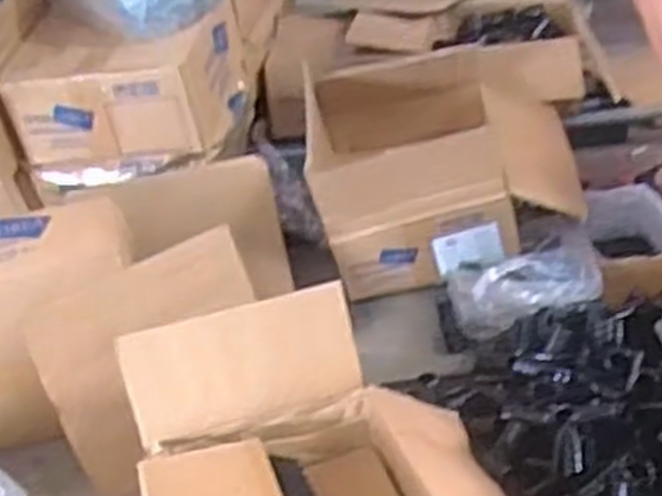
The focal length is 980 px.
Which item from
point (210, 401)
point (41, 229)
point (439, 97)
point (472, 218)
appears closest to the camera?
point (210, 401)

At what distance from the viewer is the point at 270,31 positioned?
6.348ft

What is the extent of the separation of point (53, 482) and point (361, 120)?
2.618 ft

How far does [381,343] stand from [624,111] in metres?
0.810

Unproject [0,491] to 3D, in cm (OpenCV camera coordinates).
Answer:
(-38.5, 28.4, 114.0)

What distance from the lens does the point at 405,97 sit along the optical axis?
1.685m

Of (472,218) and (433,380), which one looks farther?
(472,218)

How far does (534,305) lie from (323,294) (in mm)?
359

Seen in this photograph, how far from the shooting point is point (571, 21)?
6.779 feet

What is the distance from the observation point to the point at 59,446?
4.351 ft

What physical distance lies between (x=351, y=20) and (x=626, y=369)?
109.4cm

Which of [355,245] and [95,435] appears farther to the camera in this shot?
[355,245]

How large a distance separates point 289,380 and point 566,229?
567mm

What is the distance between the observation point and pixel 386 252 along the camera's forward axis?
4.898 feet

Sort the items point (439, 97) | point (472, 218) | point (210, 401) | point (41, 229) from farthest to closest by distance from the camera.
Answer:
point (439, 97), point (472, 218), point (41, 229), point (210, 401)

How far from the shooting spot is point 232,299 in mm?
1355

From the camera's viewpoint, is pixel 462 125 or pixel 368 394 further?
pixel 462 125

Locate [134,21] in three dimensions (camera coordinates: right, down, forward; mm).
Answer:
(-285, -328, 1472)

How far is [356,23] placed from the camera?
2.012 meters

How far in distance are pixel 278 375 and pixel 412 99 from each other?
0.698 m

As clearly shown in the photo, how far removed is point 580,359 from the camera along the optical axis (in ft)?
3.876

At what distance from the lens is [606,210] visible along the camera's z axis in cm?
159.8

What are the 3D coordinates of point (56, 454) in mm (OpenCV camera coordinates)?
(-365, 275, 1301)
